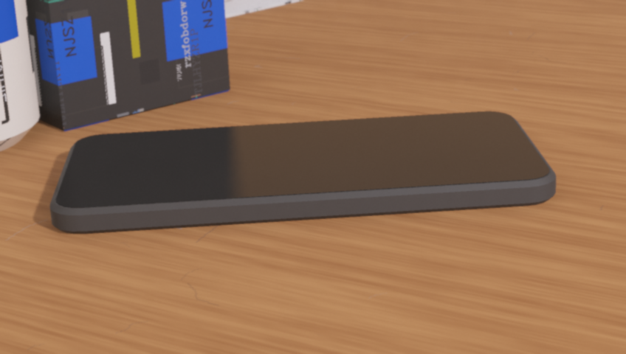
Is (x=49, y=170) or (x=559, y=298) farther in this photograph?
(x=49, y=170)

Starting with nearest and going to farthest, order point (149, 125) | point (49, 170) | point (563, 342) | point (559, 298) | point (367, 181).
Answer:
1. point (563, 342)
2. point (559, 298)
3. point (367, 181)
4. point (49, 170)
5. point (149, 125)

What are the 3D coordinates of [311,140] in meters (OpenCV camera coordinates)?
(0.000, -0.012, 0.413)

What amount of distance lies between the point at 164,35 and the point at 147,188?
0.376 ft

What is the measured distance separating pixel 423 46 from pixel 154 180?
0.206 metres

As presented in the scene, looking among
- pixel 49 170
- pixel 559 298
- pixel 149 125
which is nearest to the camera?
pixel 559 298

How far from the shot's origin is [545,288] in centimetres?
32.0

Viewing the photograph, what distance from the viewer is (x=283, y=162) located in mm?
394

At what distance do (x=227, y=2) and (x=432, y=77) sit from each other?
0.512ft

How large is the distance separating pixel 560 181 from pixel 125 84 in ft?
0.562

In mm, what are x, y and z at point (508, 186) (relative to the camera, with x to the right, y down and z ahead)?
(57, 3, 369)

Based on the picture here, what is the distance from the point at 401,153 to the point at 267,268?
78 mm

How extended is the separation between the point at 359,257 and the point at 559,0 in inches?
12.91

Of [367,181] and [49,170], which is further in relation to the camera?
[49,170]

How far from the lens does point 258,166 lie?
1.285 feet

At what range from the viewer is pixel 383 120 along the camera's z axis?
430 millimetres

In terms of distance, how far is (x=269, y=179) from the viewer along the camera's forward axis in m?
0.380

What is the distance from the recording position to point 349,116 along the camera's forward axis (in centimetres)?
46.4

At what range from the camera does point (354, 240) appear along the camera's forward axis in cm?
35.4

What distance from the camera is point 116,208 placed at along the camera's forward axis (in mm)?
364

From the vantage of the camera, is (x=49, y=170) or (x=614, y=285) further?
(x=49, y=170)

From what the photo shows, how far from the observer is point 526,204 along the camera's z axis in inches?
14.64

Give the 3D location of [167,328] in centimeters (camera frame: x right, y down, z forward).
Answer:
(-3.5, 3.7, 30.8)
